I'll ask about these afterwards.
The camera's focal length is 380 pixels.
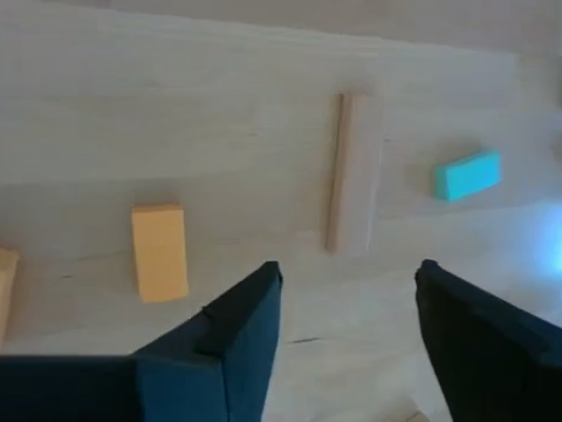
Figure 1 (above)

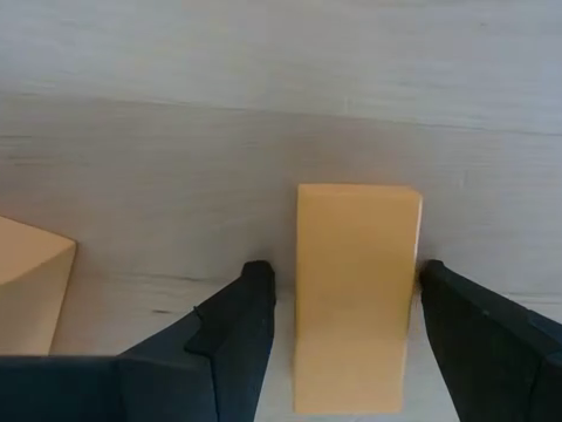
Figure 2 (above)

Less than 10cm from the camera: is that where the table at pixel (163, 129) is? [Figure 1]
no
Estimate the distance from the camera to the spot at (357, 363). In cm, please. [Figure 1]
approx. 36.6cm
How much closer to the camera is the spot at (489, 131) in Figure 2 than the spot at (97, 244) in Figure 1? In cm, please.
14.8cm
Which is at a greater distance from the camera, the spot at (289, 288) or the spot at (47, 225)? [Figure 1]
the spot at (289, 288)
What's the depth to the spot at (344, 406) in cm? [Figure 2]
approx. 9.8cm
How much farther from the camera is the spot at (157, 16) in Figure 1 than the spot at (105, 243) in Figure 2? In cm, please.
11.0cm
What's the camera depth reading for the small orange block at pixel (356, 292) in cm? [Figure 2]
approx. 9.2cm
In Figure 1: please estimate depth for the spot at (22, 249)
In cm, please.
approx. 23.1cm
